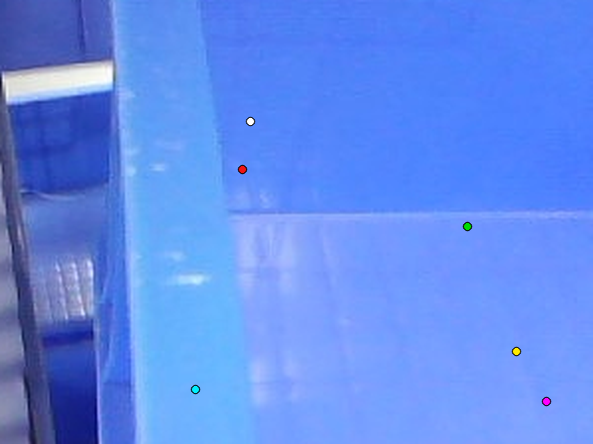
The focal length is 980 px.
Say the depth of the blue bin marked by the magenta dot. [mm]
336
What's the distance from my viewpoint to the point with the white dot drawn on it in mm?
322
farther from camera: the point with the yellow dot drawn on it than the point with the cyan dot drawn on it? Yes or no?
yes
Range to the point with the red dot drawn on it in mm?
341
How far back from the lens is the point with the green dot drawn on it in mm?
377
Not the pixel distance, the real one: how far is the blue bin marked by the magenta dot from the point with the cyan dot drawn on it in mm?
229
